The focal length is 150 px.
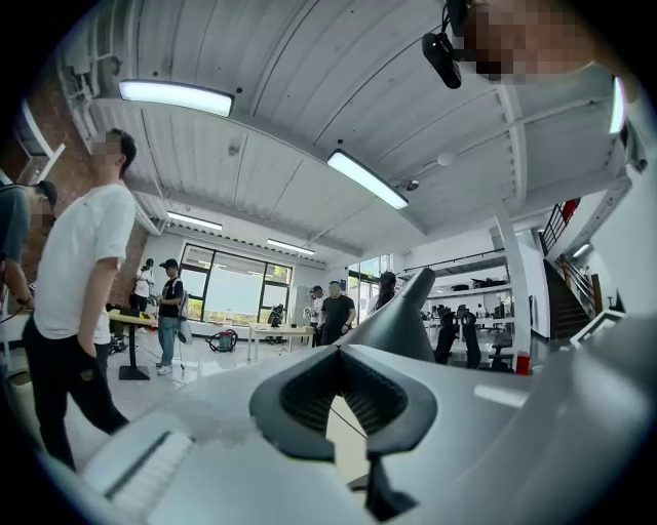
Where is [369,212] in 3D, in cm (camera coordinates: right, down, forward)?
(60.6, -84.7, 240.4)

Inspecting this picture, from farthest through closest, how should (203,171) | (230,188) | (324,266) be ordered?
(324,266) → (230,188) → (203,171)

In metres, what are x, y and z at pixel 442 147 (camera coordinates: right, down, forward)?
(1.124, -1.194, 1.137)

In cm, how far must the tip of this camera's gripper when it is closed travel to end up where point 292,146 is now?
157.0

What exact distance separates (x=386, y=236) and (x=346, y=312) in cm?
182.7

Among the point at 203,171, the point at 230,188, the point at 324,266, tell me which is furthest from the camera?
the point at 324,266

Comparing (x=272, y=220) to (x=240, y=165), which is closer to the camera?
(x=240, y=165)

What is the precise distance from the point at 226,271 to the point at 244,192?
8.318 feet

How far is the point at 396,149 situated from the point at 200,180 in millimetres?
2606

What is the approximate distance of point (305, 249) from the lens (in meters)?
3.25

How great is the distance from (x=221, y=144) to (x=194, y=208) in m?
1.41

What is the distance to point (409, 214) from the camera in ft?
7.51

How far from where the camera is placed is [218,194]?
6.621ft

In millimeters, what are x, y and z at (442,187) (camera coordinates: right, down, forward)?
(1453, -1019, 1644)

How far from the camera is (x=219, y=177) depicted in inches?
67.18

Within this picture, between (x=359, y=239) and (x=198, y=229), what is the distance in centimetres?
395.4

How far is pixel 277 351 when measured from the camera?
306.1 centimetres

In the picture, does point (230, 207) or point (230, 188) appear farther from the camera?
point (230, 207)

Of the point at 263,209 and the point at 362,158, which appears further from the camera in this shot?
the point at 263,209

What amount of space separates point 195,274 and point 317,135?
4.13 m

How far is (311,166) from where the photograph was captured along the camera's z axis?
1616 mm

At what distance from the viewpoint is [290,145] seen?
1147 mm

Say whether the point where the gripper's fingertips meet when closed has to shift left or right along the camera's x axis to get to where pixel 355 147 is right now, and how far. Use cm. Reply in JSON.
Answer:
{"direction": "right", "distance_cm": 23.3}

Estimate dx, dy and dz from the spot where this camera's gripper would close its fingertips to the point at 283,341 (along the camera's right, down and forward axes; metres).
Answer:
(-1.302, 2.042, 3.730)

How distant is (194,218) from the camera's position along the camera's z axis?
2133 millimetres

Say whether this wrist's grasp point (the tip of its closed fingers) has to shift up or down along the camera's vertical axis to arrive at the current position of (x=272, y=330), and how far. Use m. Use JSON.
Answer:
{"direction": "down", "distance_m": 0.894}

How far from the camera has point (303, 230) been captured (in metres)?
3.10
